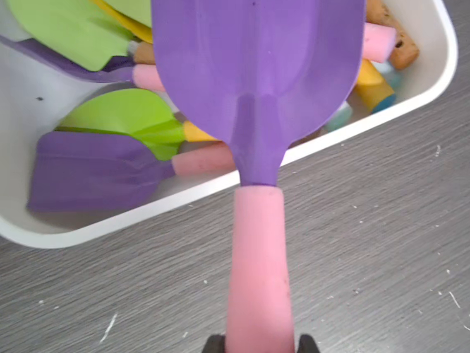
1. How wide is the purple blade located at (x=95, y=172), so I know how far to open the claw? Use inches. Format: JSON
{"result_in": 2.3}
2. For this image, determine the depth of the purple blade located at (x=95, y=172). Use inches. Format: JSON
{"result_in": 8.5}
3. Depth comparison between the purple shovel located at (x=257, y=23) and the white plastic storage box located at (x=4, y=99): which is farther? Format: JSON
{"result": "white plastic storage box"}
